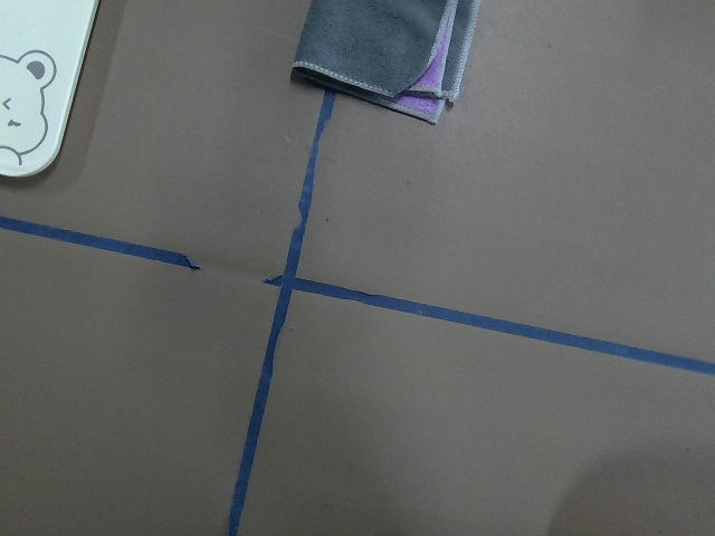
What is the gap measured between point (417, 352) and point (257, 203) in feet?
0.595

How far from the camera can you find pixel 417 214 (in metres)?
0.433

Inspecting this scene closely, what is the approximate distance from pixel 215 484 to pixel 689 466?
389 mm

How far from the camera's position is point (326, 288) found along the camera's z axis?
0.428 metres

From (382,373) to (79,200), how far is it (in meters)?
0.289

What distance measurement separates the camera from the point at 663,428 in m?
0.425

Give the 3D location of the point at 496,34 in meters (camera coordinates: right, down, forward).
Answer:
(0.118, -0.200, 0.443)

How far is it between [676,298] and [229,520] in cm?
41.0

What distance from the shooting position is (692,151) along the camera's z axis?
17.30 inches

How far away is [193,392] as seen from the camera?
421 millimetres

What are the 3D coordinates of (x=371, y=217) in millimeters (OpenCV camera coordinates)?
(11, -41, 432)

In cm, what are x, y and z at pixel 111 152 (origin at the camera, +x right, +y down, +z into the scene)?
(-20.7, -9.5, 43.2)

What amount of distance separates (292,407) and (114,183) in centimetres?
23.7

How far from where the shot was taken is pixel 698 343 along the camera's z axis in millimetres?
429

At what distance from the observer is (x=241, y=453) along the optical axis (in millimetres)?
418

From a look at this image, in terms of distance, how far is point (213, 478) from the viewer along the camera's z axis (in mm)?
417

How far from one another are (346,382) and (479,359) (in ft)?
0.365

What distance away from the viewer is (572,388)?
1.397 ft
